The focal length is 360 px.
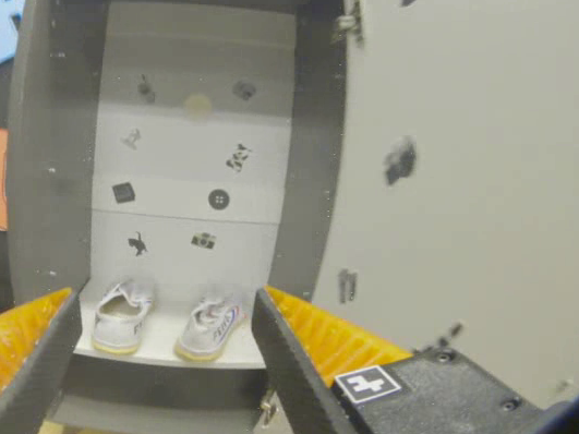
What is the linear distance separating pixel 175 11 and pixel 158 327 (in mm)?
634

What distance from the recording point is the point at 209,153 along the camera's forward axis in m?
0.608

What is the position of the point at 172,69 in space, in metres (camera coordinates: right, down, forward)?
(-0.194, -0.299, 0.555)

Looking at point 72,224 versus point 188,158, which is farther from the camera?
point 188,158

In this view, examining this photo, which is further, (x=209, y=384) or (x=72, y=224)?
(x=209, y=384)

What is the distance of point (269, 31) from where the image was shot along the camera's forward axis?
58.7 cm

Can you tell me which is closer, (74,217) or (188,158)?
(74,217)

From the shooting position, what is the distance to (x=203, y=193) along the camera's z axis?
0.622 m

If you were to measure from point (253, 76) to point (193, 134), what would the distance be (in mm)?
165

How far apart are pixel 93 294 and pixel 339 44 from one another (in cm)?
60.8

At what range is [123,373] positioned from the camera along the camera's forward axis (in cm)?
60.7

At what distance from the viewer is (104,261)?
0.603 m

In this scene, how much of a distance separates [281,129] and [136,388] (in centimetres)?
62.8

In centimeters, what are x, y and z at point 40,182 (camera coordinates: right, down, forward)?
(-28.8, -4.0, 34.4)

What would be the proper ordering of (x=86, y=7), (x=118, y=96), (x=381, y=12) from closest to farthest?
(x=381, y=12) < (x=86, y=7) < (x=118, y=96)

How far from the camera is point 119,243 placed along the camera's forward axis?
1.973 feet

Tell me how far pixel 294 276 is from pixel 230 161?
0.255m

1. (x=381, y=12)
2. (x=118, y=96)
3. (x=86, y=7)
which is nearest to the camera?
(x=381, y=12)

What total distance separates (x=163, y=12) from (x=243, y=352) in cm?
67.3

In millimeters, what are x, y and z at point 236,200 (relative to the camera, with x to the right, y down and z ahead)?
(-96, -35, 642)

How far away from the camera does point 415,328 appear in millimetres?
245

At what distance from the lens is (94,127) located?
0.522m

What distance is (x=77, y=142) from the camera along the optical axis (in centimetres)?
45.5
